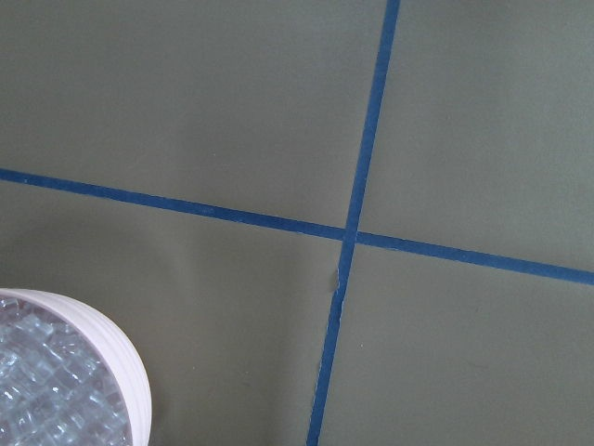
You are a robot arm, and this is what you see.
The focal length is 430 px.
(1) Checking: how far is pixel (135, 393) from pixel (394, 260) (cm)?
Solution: Just about 21.6 cm.
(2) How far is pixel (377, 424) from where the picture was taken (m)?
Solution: 0.354 m, roughly.
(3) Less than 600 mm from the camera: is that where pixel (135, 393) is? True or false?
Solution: True.
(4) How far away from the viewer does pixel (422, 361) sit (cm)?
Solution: That's 35.0 cm.
